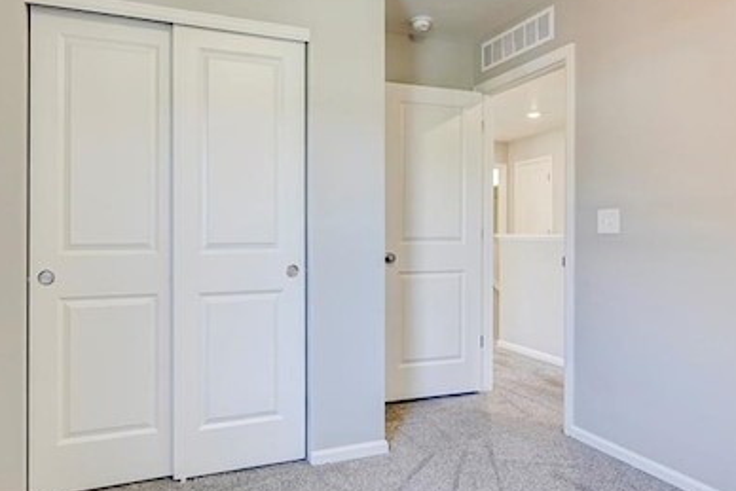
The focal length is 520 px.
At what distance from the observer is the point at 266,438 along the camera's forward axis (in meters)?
2.43

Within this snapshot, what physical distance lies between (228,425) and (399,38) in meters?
2.70

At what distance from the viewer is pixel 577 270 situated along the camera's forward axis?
116 inches

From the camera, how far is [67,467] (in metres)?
2.06

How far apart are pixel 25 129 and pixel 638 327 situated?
287 cm

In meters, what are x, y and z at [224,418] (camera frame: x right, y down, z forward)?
(-0.68, 0.81, 2.35)

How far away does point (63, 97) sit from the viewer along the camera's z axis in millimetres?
2060

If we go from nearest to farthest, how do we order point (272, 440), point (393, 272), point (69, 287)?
point (69, 287)
point (272, 440)
point (393, 272)

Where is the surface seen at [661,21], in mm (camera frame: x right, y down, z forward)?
(1328, -1025, 2529)

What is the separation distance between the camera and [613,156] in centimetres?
275

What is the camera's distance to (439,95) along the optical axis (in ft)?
11.8

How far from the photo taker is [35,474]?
6.58 feet

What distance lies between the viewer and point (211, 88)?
2327 millimetres

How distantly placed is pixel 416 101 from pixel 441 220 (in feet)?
2.68

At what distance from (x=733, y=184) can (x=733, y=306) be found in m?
0.49

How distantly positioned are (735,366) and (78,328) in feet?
8.86

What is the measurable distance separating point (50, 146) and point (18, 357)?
860mm

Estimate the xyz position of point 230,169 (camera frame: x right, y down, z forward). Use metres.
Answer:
(-0.65, -0.35, 2.36)

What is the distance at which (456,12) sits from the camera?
3.29 m

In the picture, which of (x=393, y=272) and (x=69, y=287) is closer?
(x=69, y=287)

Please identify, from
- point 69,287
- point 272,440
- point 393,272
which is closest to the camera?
point 69,287

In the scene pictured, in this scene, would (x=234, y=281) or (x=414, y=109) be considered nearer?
(x=234, y=281)
